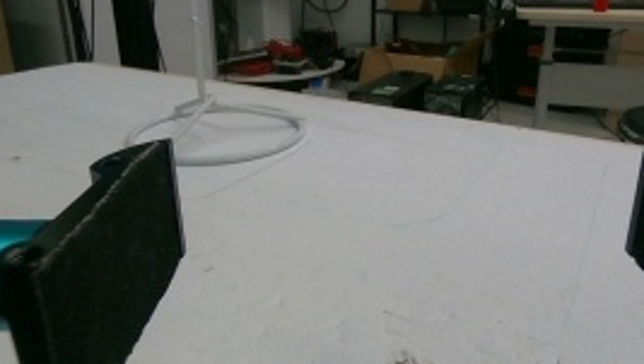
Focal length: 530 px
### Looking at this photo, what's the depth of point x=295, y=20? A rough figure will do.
around 336 centimetres

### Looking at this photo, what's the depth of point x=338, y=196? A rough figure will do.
around 31 centimetres

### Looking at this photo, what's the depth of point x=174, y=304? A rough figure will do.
around 22 centimetres

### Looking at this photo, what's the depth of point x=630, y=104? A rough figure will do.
around 166 centimetres

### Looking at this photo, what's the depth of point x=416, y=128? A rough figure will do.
around 43 centimetres

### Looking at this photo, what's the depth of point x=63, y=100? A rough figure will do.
around 54 centimetres

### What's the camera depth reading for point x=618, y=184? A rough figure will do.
around 32 centimetres

